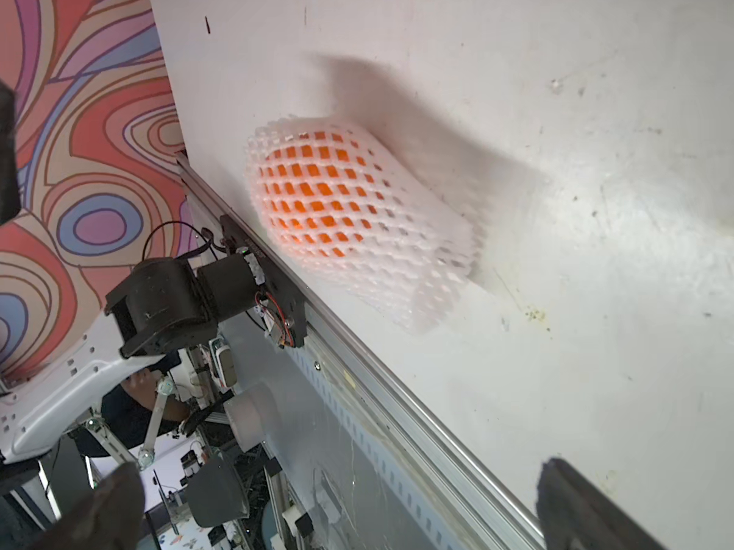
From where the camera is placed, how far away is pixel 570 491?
0.281 feet

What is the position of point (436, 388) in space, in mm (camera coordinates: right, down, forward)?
(44, 67, 269)

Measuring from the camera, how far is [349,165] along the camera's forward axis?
0.200m

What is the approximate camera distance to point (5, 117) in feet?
0.681

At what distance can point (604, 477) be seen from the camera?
18.6 cm

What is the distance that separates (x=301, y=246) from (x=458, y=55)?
115 mm

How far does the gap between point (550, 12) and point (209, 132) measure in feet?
1.412

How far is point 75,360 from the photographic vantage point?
40.8 centimetres

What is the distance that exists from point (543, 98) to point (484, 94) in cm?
2.4

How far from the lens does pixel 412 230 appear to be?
199 millimetres

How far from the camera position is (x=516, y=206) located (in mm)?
170

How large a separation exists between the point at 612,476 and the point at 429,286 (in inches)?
4.19

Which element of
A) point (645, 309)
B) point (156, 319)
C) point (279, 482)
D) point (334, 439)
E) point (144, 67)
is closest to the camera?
point (645, 309)

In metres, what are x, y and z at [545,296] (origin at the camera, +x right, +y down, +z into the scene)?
(0.074, 0.008, 0.175)

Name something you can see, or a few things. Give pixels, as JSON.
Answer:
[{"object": "white diamond-mesh foam net", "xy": [419, 278]}]

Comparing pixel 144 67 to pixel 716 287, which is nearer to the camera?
pixel 716 287

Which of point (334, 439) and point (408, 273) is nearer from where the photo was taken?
point (408, 273)

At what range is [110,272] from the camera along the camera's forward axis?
2.233 ft
